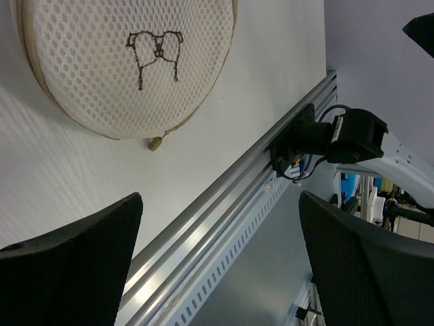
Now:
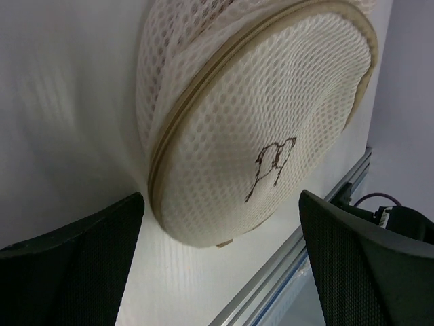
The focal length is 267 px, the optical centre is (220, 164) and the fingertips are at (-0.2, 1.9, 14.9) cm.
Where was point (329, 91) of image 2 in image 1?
out of view
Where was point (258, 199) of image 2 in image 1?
[158, 90]
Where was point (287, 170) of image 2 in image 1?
[187, 66]
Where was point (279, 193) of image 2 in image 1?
[187, 90]
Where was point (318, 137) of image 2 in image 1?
[214, 38]
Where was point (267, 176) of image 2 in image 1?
[154, 65]
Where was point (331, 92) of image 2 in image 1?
out of view
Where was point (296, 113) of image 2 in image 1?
[163, 4]
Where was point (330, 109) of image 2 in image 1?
[214, 9]
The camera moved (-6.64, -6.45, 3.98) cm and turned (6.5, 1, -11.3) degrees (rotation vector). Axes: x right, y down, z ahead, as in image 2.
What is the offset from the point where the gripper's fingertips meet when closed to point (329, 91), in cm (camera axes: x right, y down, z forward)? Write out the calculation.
In image 1: out of view, so can't triangulate
Estimated depth: about 16.4 cm
Right of the camera = (x - centre x) * depth / focal length = (329 - 220) * 16.4 / 267 = 6.7 cm
Down from the camera = (y - centre y) * depth / focal length = (91 - 164) * 16.4 / 267 = -4.5 cm
From the fingertips = (right, down, depth) - fingertips = (6.7, -4.5, 16.4) - (-0.2, 1.9, 14.9) = (6.9, -6.4, 1.5) cm
Would closing now pinch that exact spot? no
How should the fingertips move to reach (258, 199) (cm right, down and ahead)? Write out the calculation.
In image 1: (158, 90)
Lens distortion: small
Without the rotation = (158, 90) rotated by (-6.5, -1, 11.3) degrees = (167, 111)
Parallax in x = 167 - 258 = -91 px
Pixels from centre = 167 - 220 = -53 px
Depth = (focal length * move right - pixels from centre * move ahead) / parallax = (267 * (-6.64) - (-53) * 3.98) / (-91) = (-1772.88 - (-210.94)) / (-91) = -1561.94 / (-91) = 17.2 cm
Right of the camera = (x - centre x) * depth / focal length = (258 - 220) * 17.2 / 267 = 2.4 cm
Down from the camera = (y - centre y) * depth / focal length = (199 - 164) * 17.2 / 267 = 2.3 cm
From the fingertips = (right, down, depth) - fingertips = (2.4, 2.3, 17.2) - (-0.2, 1.9, 14.9) = (2.6, 0.4, 2.3) cm
Would closing now pinch that exact spot? no
